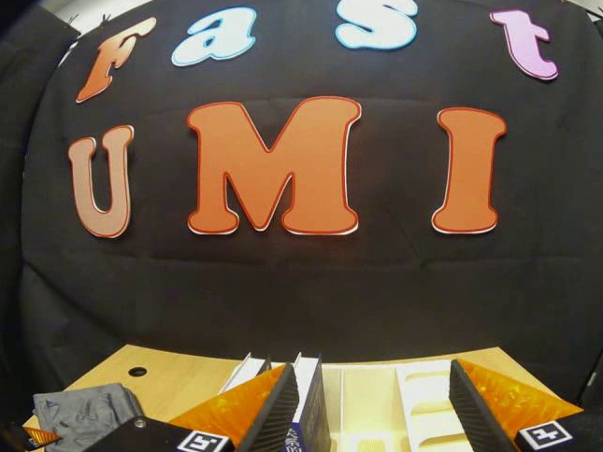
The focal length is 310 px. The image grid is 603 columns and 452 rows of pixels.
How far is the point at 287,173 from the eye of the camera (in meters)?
0.571

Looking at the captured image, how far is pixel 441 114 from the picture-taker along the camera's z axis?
50.0cm

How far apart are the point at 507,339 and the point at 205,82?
3.269 ft

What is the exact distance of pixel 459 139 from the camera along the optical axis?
501 millimetres

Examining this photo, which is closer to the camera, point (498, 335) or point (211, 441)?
point (211, 441)

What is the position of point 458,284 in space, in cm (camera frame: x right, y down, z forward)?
(32.9, 14.0, 55.9)

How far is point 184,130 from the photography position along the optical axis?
0.595 meters

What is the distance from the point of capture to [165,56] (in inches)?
22.94

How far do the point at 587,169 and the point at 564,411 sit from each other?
2.434ft

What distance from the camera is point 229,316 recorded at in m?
0.674

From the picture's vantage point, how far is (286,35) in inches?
21.05

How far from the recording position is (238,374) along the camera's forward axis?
12.13 inches

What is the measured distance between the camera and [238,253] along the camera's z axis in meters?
0.627

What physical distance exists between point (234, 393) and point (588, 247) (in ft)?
2.668

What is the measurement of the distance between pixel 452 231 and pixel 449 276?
0.113 m

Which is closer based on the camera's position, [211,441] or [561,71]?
[211,441]

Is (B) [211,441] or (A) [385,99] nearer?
(B) [211,441]

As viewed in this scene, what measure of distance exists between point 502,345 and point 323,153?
67.3 cm

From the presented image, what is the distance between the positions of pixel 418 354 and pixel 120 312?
80.8cm

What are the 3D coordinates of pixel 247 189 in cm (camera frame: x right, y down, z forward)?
(-11.0, -8.3, 59.1)

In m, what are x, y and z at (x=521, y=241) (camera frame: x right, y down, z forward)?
(0.466, 0.032, 0.516)
